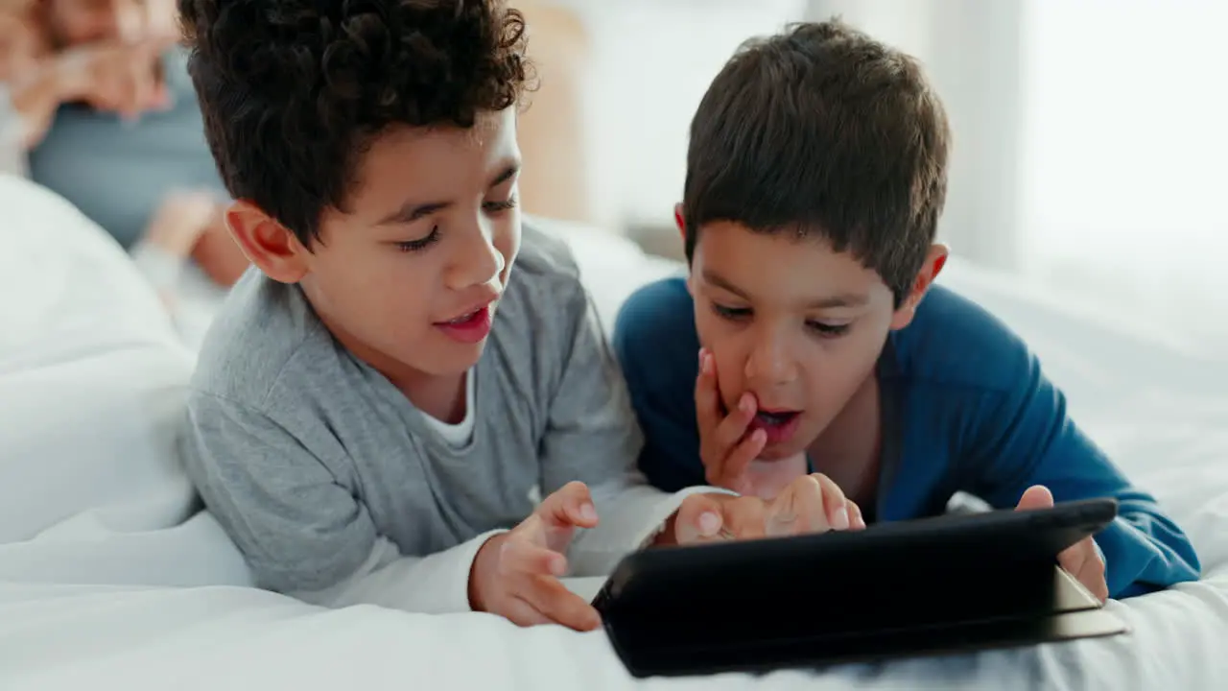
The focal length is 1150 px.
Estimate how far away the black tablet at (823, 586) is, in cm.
67.3
